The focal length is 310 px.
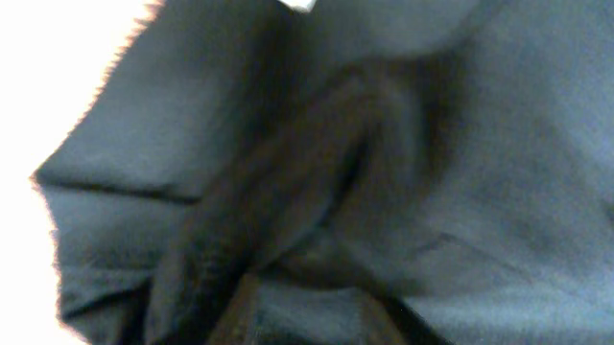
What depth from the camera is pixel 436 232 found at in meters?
0.09

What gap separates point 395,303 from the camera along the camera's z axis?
7.0 cm

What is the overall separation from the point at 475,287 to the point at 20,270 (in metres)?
0.14

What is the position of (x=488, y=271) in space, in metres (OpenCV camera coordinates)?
(0.050, 0.028, 0.086)

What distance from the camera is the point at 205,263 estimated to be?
0.297 ft

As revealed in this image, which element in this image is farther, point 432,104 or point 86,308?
point 86,308

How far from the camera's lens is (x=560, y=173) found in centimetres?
7.9

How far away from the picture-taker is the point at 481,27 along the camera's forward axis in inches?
2.82

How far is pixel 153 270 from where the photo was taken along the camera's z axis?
0.307 feet

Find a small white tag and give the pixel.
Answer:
(299, 4)

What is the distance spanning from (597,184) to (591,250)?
0.02m

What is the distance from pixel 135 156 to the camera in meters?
0.08

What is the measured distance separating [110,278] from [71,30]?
71 millimetres

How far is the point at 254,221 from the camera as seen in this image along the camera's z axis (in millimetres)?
87

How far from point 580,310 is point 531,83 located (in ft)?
0.22

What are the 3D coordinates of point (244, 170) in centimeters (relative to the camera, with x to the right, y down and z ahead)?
(-1.7, -0.1, 8.4)

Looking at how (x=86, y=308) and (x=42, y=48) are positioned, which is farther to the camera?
(x=86, y=308)
